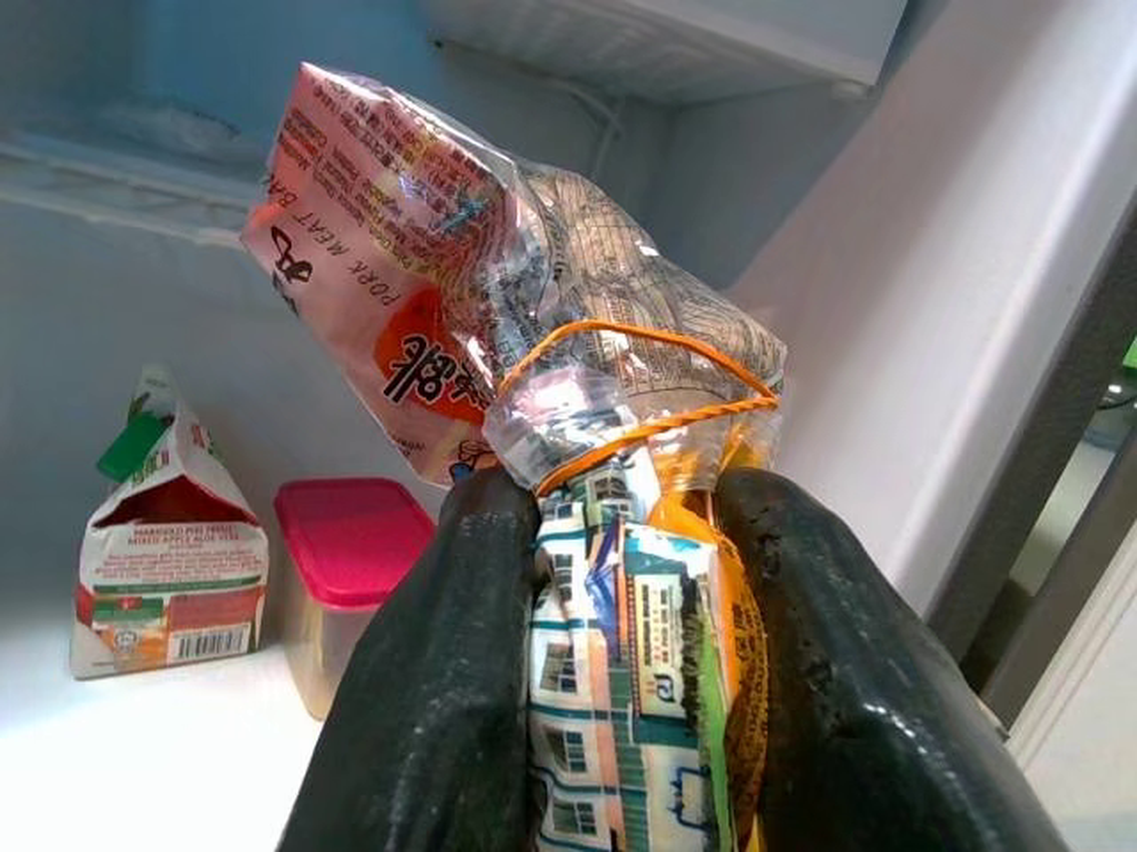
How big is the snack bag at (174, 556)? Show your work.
Actual size ≈ 10.2 cm
Edge pixels: (162, 666), (190, 412)
Apparent size = √((190 − 162)² + (666 − 412)²) = 256 px
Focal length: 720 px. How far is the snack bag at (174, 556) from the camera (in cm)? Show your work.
Distance from the camera = focal length × actual size / apparent size = 720 × 10.2 / 256 = 28.7 cm
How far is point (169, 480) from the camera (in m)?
0.259
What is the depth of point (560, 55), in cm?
37.1
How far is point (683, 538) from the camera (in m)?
0.071
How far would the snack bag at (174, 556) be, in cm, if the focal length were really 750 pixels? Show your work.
Distance from the camera = focal length × actual size / apparent size = 750 × 10.2 / 256 = 29.9 cm
